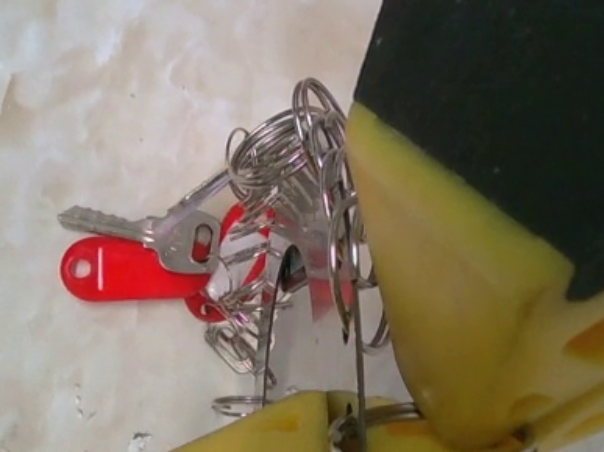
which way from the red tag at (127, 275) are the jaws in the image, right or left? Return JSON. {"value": "right"}
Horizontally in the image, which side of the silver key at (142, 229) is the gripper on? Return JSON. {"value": "right"}
